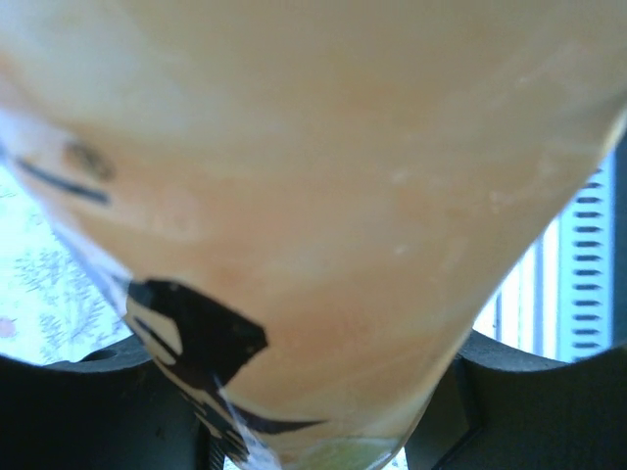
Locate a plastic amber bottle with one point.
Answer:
(323, 196)

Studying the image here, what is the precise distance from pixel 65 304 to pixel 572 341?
395mm

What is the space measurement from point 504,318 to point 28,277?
0.371 metres

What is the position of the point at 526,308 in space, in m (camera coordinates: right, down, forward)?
(0.165, 0.056, 0.291)

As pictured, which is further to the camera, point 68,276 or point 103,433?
point 68,276

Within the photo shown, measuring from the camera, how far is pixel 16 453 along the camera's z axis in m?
0.039

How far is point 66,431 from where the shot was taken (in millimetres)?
45

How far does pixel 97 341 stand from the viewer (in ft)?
0.982

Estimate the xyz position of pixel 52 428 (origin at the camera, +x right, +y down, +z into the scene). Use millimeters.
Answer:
(-29, 22, 43)

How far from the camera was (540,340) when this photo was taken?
0.291 metres

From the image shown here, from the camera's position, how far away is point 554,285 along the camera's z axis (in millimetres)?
289

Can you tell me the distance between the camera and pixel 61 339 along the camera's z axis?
0.986ft

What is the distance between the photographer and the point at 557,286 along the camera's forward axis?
289 millimetres

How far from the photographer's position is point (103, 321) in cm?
29.9

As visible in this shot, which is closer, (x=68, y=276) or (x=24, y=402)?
(x=24, y=402)

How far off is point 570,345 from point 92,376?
0.337m

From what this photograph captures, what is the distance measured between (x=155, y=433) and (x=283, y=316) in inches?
1.66
